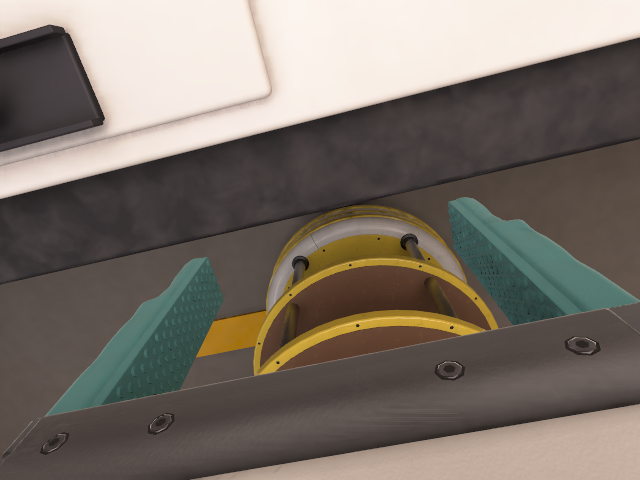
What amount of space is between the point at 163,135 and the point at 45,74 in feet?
0.41

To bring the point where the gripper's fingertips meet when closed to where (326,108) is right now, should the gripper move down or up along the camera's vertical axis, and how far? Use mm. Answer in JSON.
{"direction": "up", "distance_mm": 152}

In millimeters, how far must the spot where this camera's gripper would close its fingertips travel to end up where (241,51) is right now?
316

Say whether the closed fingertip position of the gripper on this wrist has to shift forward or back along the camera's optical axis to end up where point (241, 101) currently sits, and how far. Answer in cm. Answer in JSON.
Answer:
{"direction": "forward", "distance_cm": 24.9}

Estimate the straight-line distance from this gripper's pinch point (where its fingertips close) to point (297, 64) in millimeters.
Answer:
314

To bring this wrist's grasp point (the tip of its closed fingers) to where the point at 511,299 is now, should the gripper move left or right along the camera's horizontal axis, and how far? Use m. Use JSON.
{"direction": "right", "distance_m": 0.053}

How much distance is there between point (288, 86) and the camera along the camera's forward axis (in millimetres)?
438

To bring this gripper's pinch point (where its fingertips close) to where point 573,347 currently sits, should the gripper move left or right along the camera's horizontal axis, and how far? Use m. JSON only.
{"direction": "right", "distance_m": 0.035}

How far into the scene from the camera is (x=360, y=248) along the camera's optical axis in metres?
1.09

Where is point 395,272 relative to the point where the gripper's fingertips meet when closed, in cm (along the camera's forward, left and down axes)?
(65.9, -15.4, 6.2)

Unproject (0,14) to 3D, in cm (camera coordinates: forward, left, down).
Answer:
(40.7, 32.4, -22.9)

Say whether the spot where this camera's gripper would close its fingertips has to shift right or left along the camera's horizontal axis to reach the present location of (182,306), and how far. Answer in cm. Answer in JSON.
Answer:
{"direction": "left", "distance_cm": 5.6}

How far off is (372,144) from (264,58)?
161 mm

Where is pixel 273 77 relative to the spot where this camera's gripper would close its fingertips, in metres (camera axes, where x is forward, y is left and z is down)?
(0.250, 0.055, -0.182)

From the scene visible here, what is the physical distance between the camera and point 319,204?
20.74 inches

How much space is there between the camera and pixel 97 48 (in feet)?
1.37

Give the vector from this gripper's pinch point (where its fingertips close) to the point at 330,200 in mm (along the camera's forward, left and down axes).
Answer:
(339, -9, -58)

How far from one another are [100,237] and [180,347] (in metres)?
0.48

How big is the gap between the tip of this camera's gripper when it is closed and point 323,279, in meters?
0.67

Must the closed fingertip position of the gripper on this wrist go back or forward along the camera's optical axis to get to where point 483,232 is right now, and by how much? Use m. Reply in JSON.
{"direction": "back", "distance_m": 0.049}
